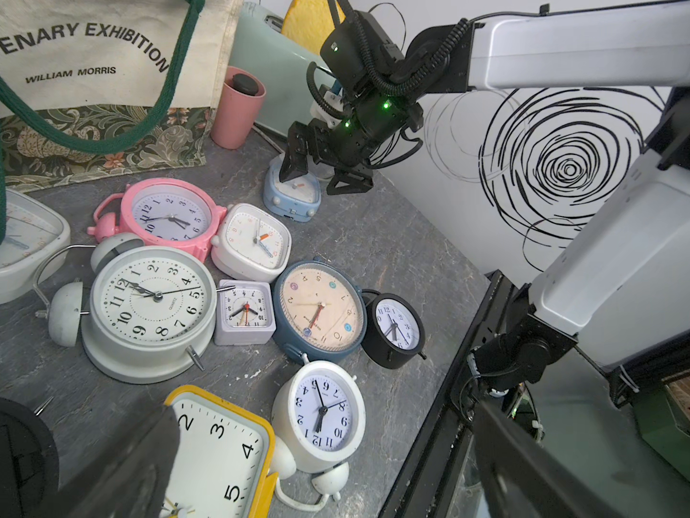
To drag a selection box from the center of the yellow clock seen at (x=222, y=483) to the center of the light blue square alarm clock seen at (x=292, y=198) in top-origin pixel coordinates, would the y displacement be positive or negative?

negative

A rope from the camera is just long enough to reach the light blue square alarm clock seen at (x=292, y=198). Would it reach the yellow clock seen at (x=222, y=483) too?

yes

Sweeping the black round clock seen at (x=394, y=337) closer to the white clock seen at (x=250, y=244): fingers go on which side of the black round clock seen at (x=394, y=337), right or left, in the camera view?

right

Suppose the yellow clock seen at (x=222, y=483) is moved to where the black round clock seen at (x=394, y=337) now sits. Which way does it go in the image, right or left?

right

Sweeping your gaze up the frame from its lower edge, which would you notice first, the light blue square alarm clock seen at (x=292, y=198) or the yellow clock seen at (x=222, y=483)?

the yellow clock

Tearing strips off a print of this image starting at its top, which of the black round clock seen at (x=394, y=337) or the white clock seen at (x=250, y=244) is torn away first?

the white clock

